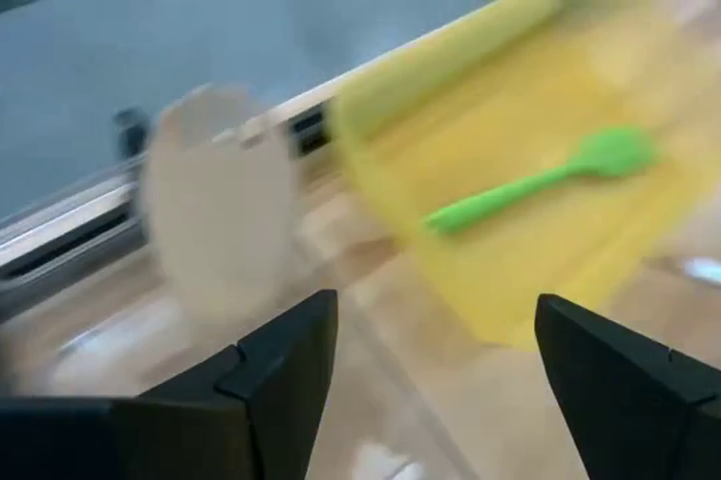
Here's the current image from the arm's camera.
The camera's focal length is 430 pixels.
**Could you work out how far sideways the hand must move to line up with the yellow tray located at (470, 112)? Use centimeters.**
Right 4.7 cm.

**The green spatula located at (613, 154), left or right of the fingertips, and how much? Use centimeters.**
Right 16.0 cm.

**What distance separates the yellow tray from the camera? Use centimeters.**
About 34.4 cm.

**What distance along the pointing axis separates the jaws from the green spatula? Use centimeters.**
About 24.9 cm.

